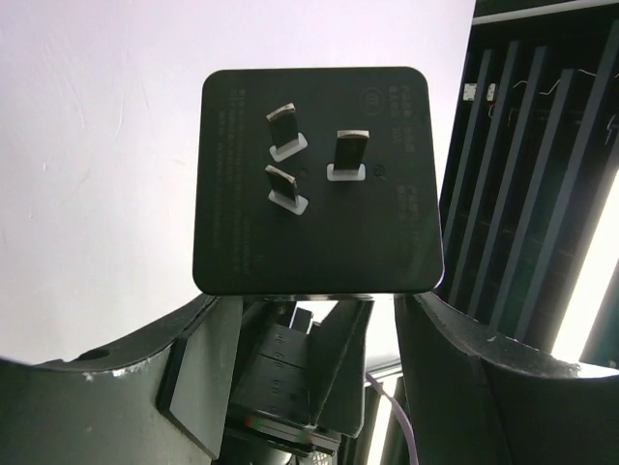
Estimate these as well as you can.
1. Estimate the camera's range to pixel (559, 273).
157.3 centimetres
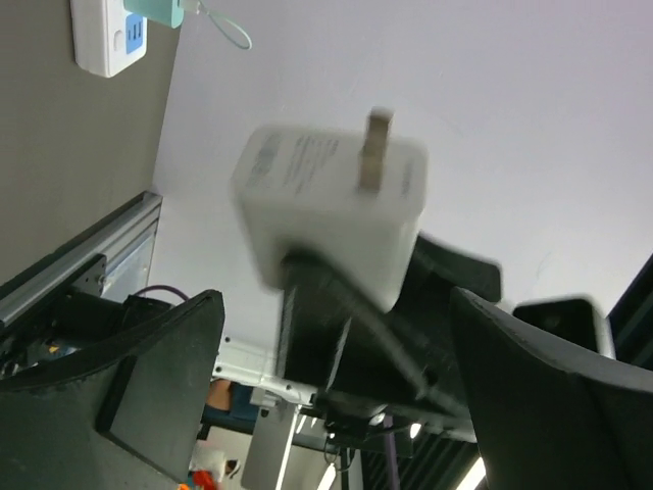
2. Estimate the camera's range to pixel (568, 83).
64.2 centimetres
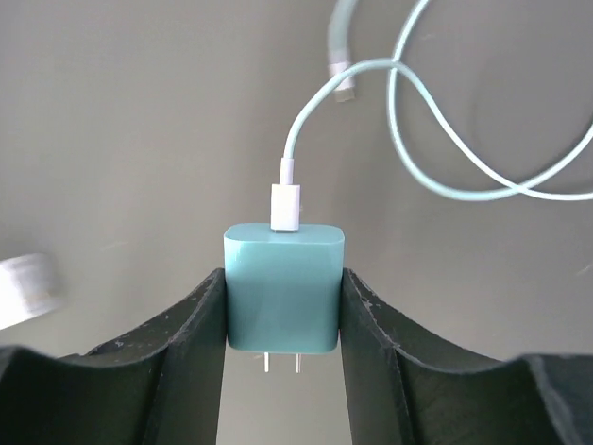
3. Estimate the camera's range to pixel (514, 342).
21.6 centimetres
